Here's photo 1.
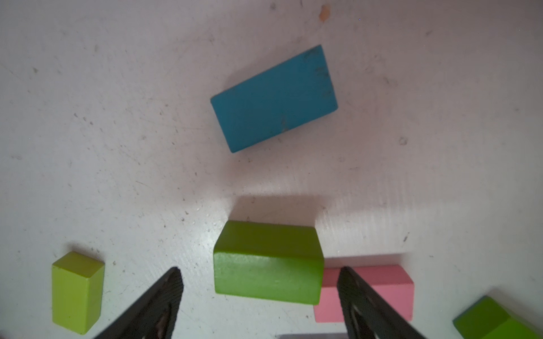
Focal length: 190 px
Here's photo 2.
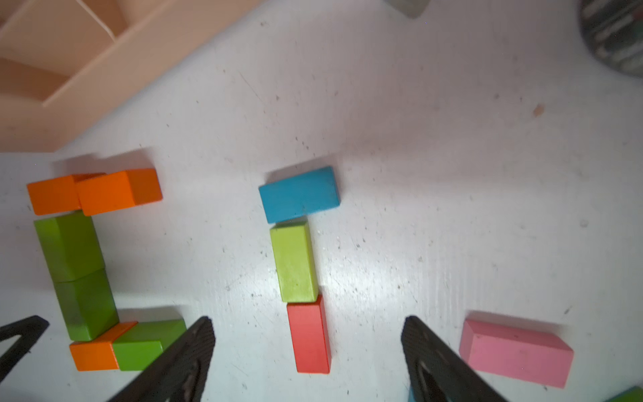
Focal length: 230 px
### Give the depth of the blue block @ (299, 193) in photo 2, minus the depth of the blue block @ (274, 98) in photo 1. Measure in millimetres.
76

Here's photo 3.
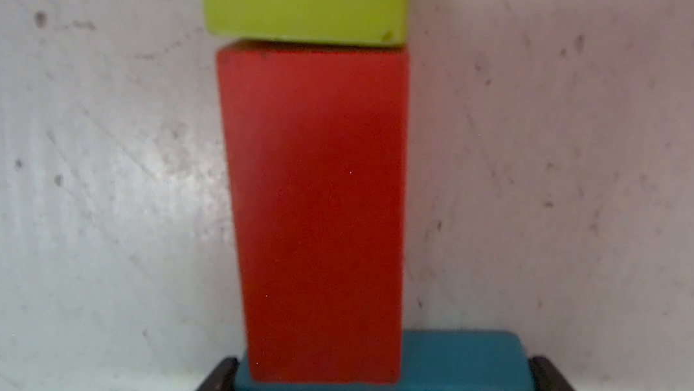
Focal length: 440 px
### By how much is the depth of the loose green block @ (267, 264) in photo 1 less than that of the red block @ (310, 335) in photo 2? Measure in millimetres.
84

